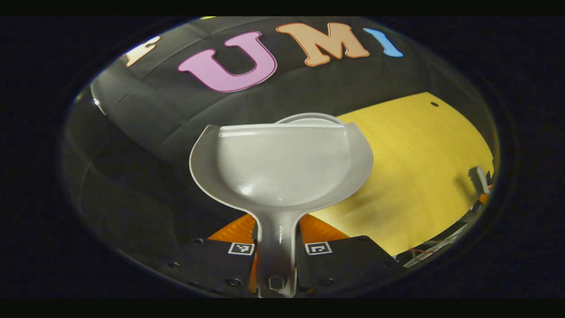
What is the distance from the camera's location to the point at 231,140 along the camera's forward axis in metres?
0.184

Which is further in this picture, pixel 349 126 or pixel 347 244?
pixel 349 126

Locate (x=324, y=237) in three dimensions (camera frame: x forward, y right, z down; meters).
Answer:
(0.090, 0.031, 0.064)

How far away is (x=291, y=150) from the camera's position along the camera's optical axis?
0.576ft

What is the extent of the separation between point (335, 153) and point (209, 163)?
0.152m

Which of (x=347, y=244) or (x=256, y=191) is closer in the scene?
(x=347, y=244)

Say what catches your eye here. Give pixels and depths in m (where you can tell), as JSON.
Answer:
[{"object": "pale grey dustpan", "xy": [278, 166], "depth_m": 0.168}, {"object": "yellow table", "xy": [421, 166]}, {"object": "white garbage bin", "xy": [310, 117]}]

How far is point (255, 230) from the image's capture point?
98 mm

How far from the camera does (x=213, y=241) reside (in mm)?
69

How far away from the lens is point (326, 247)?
6.7 cm

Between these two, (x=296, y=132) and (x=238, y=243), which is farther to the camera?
(x=296, y=132)

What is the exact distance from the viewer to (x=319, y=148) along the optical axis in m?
0.175

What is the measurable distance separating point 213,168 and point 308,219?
0.124 metres

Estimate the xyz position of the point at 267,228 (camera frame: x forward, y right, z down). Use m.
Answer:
(0.101, -0.011, 0.061)

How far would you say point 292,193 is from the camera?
0.506 feet

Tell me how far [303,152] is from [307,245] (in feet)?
0.402

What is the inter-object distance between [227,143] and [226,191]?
0.074 metres

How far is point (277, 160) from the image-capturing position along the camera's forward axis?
17.1cm
